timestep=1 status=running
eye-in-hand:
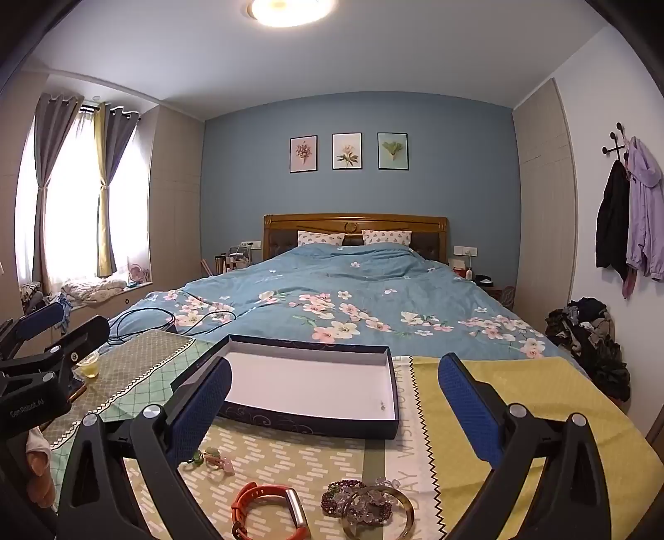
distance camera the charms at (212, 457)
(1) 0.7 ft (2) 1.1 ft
1
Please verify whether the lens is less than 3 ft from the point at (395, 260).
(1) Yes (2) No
2
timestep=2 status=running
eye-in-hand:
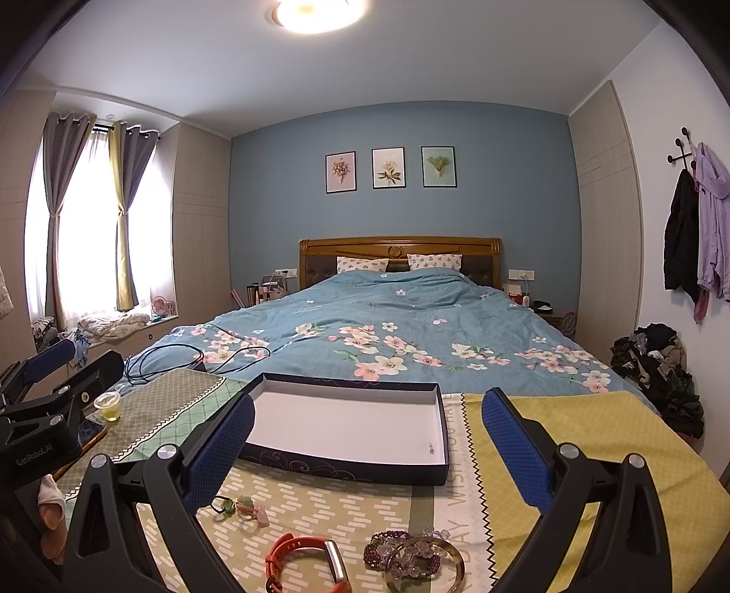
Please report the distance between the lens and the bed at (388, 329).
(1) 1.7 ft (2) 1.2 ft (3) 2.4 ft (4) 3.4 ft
4
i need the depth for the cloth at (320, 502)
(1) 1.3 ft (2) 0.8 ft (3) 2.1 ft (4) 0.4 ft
2
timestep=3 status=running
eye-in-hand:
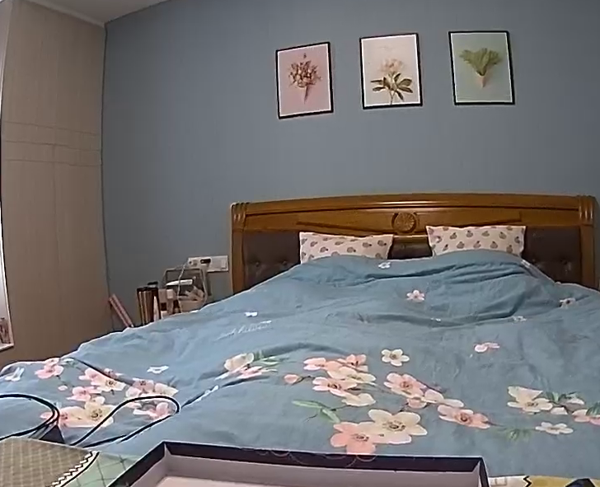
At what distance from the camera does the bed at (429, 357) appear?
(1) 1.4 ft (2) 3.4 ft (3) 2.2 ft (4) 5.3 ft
2
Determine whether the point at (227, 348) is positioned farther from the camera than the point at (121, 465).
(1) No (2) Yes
2
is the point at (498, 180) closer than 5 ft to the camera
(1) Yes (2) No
2
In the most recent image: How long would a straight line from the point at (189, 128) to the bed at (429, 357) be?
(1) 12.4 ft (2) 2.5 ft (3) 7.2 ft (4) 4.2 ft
3
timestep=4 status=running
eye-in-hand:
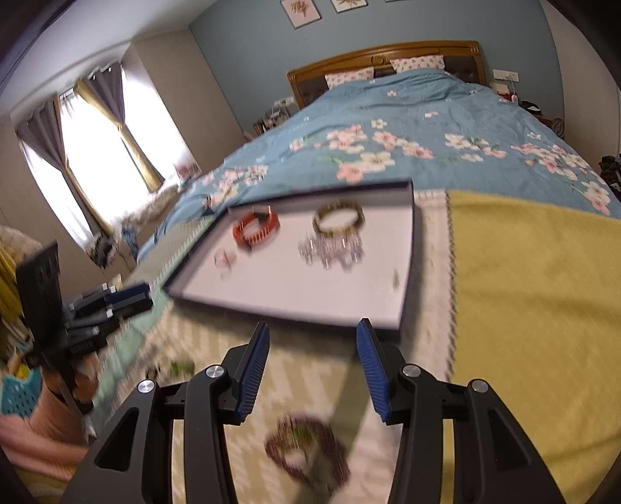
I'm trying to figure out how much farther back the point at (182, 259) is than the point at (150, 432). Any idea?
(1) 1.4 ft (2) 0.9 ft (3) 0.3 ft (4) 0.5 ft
2
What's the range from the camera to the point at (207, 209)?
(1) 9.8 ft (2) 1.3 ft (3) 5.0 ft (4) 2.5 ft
4
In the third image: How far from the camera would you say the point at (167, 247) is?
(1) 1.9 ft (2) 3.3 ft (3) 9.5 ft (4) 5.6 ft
3
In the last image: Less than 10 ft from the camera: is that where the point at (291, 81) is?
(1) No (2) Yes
2
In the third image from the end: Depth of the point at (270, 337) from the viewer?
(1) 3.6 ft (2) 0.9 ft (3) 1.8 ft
1
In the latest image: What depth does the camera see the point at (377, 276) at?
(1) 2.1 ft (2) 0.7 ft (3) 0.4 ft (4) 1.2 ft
2
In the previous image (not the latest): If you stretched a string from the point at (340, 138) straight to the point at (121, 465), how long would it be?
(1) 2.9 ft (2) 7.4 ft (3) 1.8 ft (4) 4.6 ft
2
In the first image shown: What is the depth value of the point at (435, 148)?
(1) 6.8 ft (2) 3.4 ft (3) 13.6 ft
1
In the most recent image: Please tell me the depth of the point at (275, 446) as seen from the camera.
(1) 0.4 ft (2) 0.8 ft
1
